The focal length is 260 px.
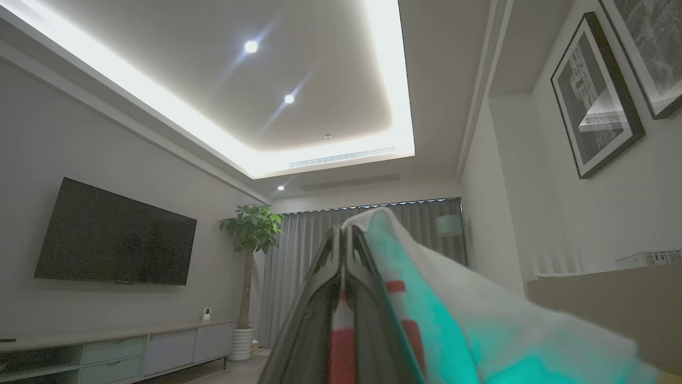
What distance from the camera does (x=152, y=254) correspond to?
7.839 ft

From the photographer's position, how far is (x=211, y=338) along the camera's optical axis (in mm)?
2655

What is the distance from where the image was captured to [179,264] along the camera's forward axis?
8.651ft

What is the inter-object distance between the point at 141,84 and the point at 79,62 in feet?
1.420

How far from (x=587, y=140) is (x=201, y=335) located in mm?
3235

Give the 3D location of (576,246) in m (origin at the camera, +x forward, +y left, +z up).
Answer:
(1.394, -1.280, -0.181)

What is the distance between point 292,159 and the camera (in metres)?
3.453

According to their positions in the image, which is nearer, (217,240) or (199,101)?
(199,101)

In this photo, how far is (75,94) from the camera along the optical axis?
6.580 feet

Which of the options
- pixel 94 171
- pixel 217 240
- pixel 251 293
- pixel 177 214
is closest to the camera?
pixel 94 171

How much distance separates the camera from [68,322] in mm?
1799

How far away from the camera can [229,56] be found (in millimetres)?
1955

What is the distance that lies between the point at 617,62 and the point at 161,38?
259.4 cm

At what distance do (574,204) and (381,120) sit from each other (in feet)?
5.684

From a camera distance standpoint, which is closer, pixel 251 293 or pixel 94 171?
pixel 94 171

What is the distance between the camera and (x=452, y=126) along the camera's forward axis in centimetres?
252.2

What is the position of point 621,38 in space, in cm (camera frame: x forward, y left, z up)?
(87.8, -101.3, 63.3)

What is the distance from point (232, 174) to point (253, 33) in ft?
6.940

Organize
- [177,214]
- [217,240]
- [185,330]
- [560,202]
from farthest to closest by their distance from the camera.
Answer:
[217,240] > [177,214] > [185,330] > [560,202]

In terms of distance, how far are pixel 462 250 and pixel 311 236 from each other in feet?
7.023

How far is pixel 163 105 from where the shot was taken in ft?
7.982

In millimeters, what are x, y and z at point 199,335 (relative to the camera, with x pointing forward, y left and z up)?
(2501, 1374, -1174)

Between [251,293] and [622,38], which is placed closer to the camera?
[622,38]
